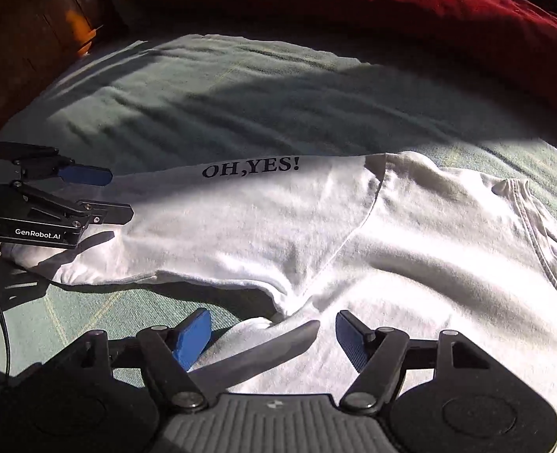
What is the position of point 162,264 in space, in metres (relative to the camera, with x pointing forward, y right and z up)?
(0.224, -0.094, -0.030)

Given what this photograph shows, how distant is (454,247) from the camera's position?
191mm

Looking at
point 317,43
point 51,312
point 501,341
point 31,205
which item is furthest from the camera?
point 317,43

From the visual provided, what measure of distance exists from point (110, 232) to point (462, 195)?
32.4cm

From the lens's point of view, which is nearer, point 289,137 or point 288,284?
point 288,284

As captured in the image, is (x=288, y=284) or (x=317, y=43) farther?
(x=317, y=43)

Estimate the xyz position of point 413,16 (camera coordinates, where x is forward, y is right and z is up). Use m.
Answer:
(0.329, 0.206, 0.327)

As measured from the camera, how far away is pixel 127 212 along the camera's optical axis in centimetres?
20.9

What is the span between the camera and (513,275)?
17.0 centimetres

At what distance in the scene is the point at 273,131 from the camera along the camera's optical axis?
0.294 m

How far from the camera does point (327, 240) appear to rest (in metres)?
0.207

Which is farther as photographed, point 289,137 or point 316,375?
point 289,137

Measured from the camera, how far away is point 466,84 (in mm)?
310

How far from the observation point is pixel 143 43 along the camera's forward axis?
0.584m

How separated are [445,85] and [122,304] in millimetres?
444

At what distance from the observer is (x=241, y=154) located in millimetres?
281

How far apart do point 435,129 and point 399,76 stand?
0.391ft

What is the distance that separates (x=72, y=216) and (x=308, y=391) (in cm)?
18.5

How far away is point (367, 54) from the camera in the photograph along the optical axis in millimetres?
373

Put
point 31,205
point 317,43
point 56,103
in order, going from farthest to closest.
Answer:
1. point 56,103
2. point 317,43
3. point 31,205

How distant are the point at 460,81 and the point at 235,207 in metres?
0.353

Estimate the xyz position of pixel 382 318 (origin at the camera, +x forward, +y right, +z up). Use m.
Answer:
(0.173, 0.067, -0.058)

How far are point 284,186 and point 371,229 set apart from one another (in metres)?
0.084
